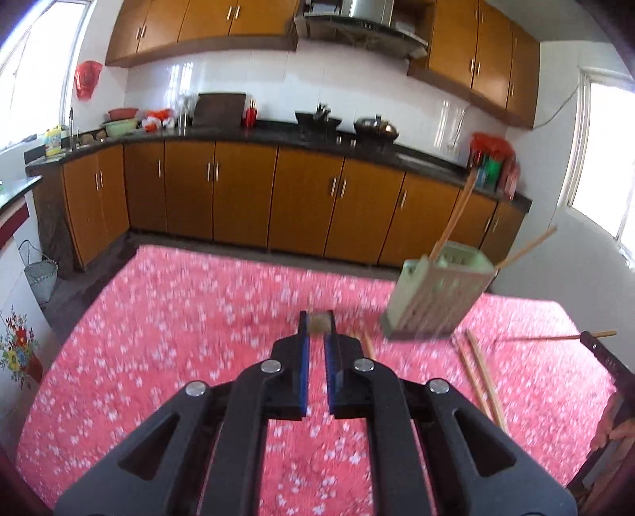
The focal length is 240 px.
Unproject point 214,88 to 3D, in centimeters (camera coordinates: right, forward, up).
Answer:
(-81.1, 147.7, 136.9)

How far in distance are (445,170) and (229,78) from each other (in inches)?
74.23

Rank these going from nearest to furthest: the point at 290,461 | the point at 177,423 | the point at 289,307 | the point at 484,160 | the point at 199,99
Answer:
the point at 177,423 → the point at 290,461 → the point at 289,307 → the point at 199,99 → the point at 484,160

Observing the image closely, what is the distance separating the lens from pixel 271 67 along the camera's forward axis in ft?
4.64

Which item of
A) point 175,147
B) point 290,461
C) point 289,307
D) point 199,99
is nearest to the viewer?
point 290,461

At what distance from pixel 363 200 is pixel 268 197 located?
56.9cm

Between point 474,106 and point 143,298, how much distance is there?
8.102 feet

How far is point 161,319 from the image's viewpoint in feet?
0.92

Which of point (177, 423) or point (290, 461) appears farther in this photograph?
point (290, 461)

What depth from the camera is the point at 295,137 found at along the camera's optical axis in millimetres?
1381

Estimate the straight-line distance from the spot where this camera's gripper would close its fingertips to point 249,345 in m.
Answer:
0.19

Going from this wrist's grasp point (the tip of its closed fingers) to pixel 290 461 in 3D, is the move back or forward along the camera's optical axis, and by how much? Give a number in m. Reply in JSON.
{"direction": "forward", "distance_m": 0.041}

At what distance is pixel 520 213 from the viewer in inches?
55.08

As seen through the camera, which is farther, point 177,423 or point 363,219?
point 363,219

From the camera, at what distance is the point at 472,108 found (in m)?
1.50

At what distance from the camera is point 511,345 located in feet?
1.14

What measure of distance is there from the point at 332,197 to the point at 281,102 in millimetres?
921

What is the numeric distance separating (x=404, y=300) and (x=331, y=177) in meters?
1.16

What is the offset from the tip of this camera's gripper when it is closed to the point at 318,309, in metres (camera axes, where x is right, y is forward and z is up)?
(0.003, 0.235, -0.041)

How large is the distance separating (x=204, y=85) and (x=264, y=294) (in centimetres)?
200.3

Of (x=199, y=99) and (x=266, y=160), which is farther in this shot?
(x=199, y=99)

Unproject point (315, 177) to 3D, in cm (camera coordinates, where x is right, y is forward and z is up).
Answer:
(-0.3, 134.5, 46.7)

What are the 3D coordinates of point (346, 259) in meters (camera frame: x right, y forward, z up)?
(0.203, 1.642, -0.001)

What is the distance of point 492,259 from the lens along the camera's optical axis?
5.323 feet

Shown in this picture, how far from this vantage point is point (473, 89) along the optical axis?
1.14 metres

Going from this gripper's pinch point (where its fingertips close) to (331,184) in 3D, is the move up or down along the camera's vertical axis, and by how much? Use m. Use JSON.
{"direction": "up", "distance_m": 0.467}

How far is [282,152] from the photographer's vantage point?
4.151 ft
